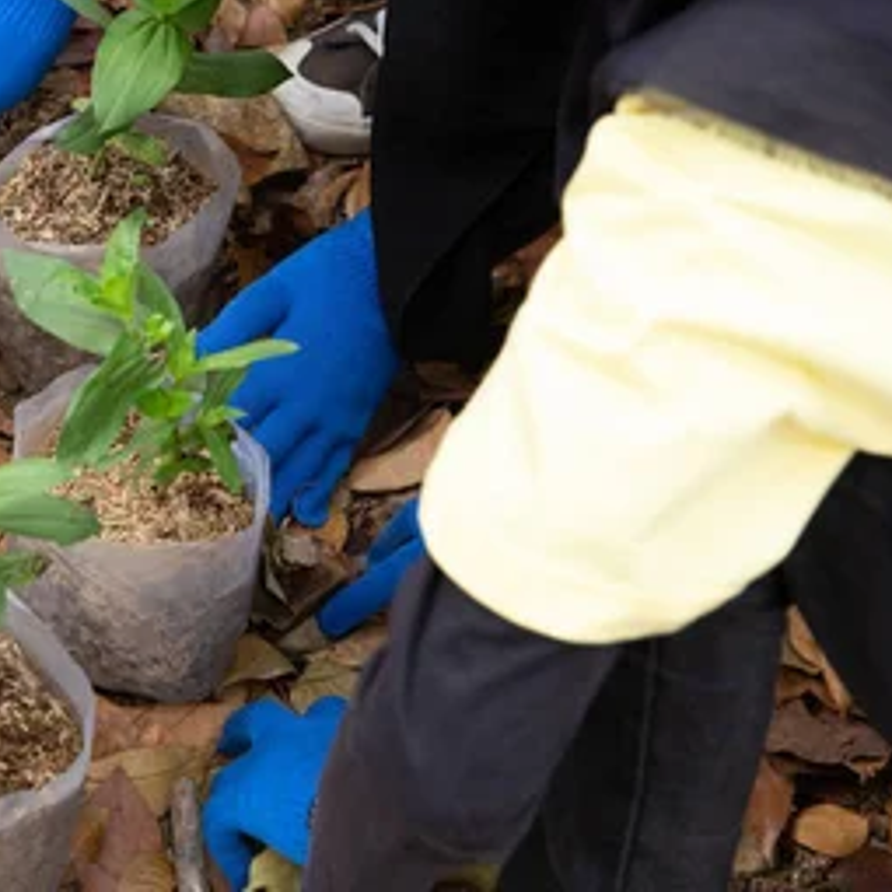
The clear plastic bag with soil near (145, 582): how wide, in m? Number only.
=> 0.13
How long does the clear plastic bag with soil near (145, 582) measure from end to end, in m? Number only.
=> 0.19
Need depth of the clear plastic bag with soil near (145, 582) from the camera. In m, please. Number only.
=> 1.67
